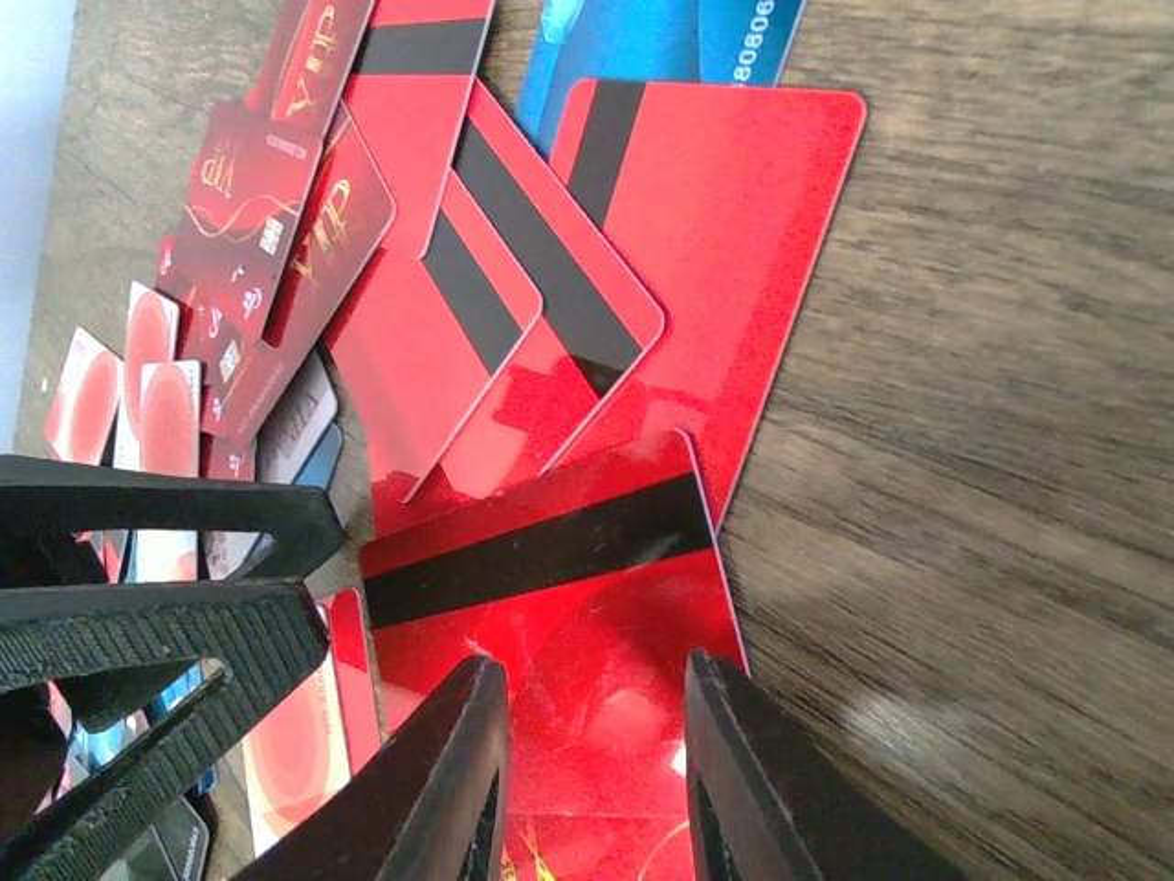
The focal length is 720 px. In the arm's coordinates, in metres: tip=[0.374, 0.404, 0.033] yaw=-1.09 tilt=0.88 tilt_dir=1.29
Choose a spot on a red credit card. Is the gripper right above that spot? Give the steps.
Red credit card: at (710, 184)
Going straight down, the gripper lands at: (654, 683)
Gap right in the picture ≈ 0.012 m
Gap up in the picture ≈ 0.071 m
Picture right, in the arm's axes = (cos(yaw), sin(yaw)) = (cos(-1.09), sin(-1.09)) = (0.462, -0.887)
Picture up, in the arm's axes = (-sin(yaw), cos(yaw)) = (0.887, 0.462)
Move = gap right · picture right + gap up · picture up = 0.012 · (0.462, -0.887) + 0.071 · (0.887, 0.462) = (0.069, 0.022) m
New position = tip + move = (0.374, 0.404) + (0.069, 0.022) = (0.443, 0.426) m
Length of the move = √(0.069² + 0.022²) = 0.072 m
Lined up (within 0.02 m)? 0.072 ≥ 0.02, so no
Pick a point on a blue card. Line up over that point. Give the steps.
Blue card: at (686, 41)
Going straight down, the gripper lands at: (654, 683)
Gap right in the picture ≈ 0.009 m
Gap up in the picture ≈ 0.096 m
Picture right, in the arm's axes = (cos(yaw), sin(yaw)) = (cos(-1.09), sin(-1.09)) = (0.462, -0.887)
Picture up, in the arm's axes = (-sin(yaw), cos(yaw)) = (0.887, 0.462)
Move = gap right · picture right + gap up · picture up = 0.009 · (0.462, -0.887) + 0.096 · (0.887, 0.462) = (0.089, 0.036) m
New position = tip + move = (0.374, 0.404) + (0.089, 0.036) = (0.463, 0.440) m
Length of the move = √(0.089² + 0.036²) = 0.096 m
Already lined up (within 0.02 m)? 0.096 ≥ 0.02, so no
